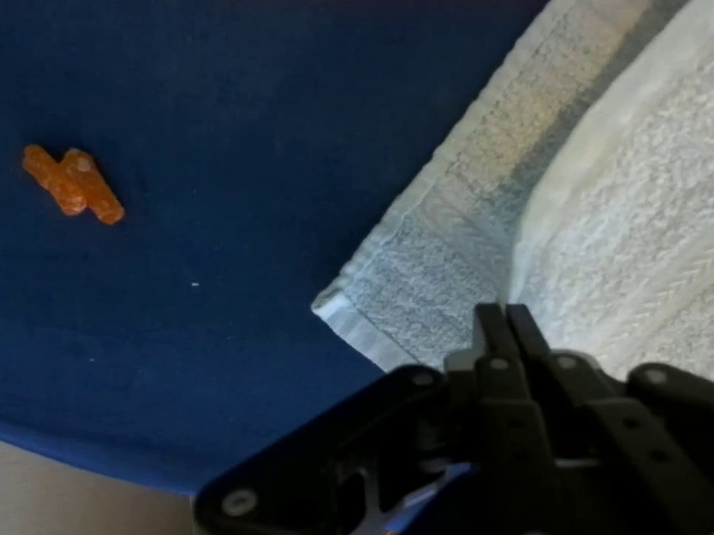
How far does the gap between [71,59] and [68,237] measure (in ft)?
0.230

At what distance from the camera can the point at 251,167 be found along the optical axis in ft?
0.706

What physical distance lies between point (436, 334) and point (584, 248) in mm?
76

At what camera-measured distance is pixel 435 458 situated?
0.400 feet

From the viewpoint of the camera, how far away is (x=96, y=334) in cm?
24.9

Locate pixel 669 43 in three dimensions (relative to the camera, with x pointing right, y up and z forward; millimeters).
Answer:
(91, 65, 151)

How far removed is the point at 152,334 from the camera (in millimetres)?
245

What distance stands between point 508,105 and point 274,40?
0.285ft

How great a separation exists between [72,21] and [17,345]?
0.464 feet

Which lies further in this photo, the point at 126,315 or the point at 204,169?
the point at 126,315

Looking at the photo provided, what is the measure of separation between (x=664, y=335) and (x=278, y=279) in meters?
0.146

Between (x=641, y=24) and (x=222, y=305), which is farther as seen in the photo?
(x=222, y=305)

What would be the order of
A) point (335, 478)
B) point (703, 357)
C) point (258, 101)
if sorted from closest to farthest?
1. point (335, 478)
2. point (703, 357)
3. point (258, 101)

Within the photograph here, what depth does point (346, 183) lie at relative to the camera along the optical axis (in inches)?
8.31

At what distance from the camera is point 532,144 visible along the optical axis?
19.3 centimetres

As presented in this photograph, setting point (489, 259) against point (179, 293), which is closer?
point (489, 259)

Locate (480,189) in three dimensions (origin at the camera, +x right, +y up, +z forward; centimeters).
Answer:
(4.6, 2.9, 20.1)

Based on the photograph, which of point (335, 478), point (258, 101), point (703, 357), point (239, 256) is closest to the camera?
point (335, 478)

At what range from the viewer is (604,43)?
0.591 ft

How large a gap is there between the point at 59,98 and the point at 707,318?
0.811 feet

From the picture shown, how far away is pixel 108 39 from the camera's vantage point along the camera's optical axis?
0.209m

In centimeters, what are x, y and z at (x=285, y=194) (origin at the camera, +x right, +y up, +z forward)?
(-2.8, 2.9, 21.6)

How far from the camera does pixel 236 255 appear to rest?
0.228 m
